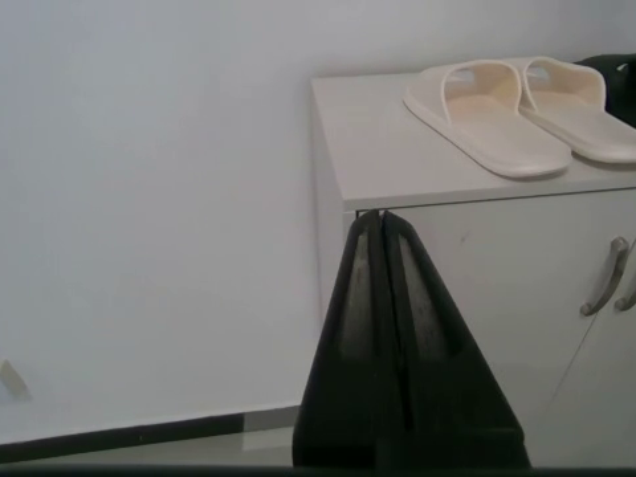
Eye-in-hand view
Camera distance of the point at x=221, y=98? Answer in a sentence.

I'd estimate 45.7cm.

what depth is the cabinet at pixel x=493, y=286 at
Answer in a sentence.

The cabinet at pixel x=493, y=286 sits about 30.8cm away.

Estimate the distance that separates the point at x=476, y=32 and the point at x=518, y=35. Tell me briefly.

approx 5.1cm

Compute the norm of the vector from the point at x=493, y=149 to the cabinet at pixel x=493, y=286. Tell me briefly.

Somewhere around 10.2cm.

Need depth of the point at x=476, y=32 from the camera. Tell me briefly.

44.8cm.

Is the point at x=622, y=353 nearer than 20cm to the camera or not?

no

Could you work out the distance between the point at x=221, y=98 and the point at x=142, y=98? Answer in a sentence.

That's roughly 7.9cm.

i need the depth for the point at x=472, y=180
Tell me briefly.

Depth: 25.9cm.

